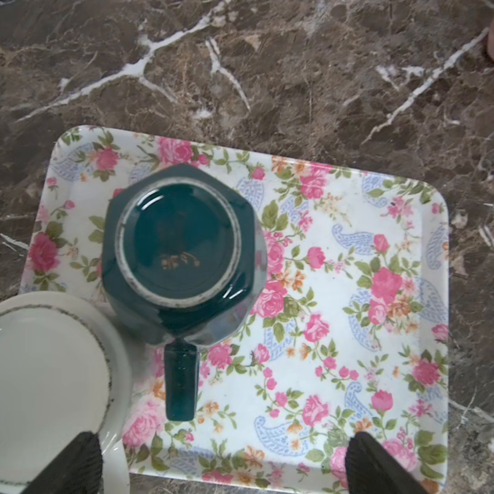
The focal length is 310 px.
The left/right displacement of the floral tray at (332, 365) relative to the tool tip is 3.2 inches right.
In the wrist camera image, pointing straight at the dark teal mug at (185, 247) requires the gripper to move up.
In this image, the dark teal mug at (185, 247) sits on the gripper's left.
